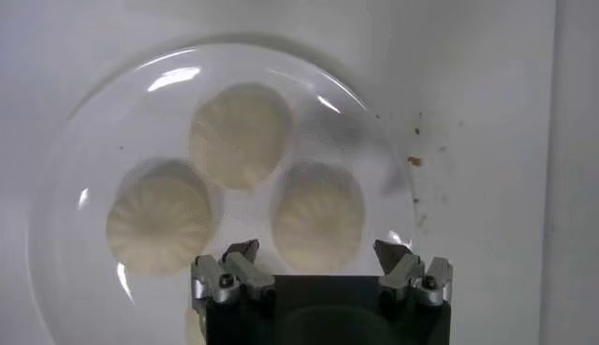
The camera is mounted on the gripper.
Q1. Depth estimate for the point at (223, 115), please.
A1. About 26.2 cm

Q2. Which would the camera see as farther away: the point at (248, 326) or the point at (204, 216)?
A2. The point at (204, 216)

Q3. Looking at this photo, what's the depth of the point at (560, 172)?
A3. About 31.2 cm

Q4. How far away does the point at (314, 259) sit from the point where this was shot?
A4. About 27.7 cm

